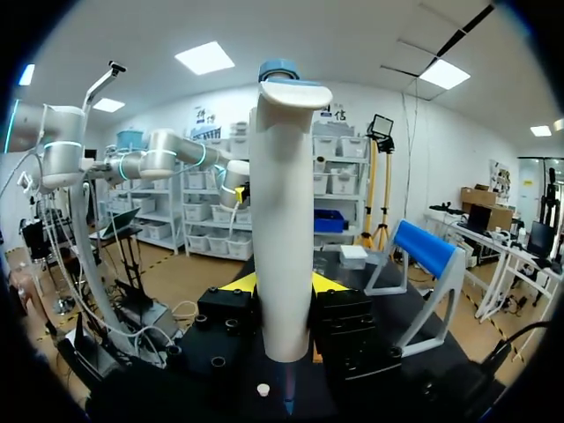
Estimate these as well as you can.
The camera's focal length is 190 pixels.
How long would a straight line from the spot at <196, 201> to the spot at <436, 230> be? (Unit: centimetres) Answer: Approximately 389.6 centimetres.
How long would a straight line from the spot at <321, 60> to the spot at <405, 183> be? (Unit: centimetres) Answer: Approximately 207.3 centimetres.
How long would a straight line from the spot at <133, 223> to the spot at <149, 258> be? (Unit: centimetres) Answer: Approximately 107.1 centimetres.
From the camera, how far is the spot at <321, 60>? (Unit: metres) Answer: Estimated at 1.755 metres.
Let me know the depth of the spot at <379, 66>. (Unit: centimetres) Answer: 163.2 centimetres from the camera.
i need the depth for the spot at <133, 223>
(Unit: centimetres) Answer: Estimated at 259.6 centimetres.
